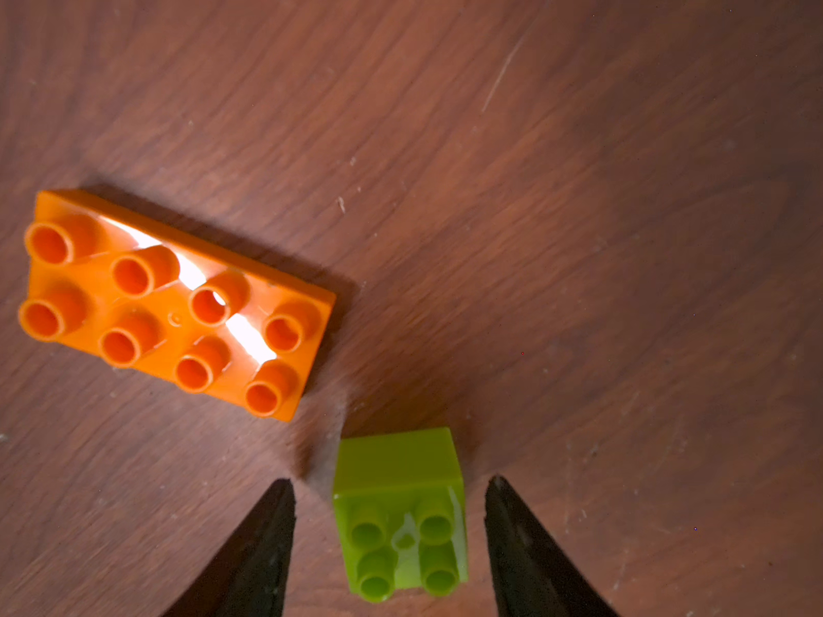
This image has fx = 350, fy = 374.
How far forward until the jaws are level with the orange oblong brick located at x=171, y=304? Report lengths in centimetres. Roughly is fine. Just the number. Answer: 1
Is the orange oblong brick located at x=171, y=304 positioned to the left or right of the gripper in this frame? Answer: left
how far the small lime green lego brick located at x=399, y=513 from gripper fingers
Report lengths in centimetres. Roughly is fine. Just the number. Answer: 1
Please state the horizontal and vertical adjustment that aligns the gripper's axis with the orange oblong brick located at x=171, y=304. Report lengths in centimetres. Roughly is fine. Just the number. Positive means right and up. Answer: (-5, 5)
